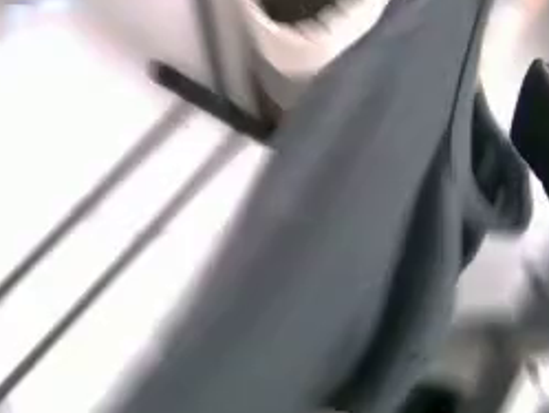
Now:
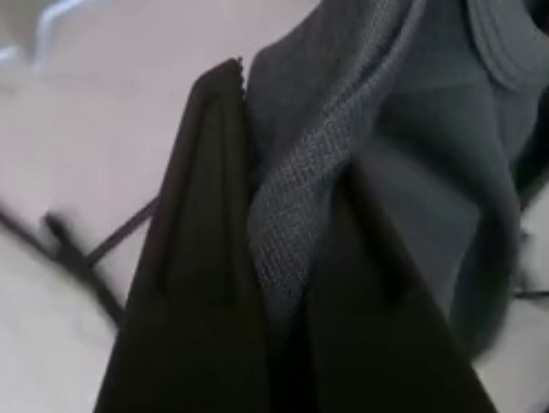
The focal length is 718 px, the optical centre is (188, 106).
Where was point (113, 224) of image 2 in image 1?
out of view
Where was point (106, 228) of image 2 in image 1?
out of view
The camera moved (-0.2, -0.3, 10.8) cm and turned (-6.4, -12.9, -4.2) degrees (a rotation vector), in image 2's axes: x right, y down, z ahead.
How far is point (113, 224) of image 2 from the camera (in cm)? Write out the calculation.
In image 1: out of view, so can't triangulate
Depth by eye ≈ 129.6 cm
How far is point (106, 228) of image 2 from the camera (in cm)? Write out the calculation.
In image 1: out of view, so can't triangulate
Depth by eye ≈ 129.5 cm
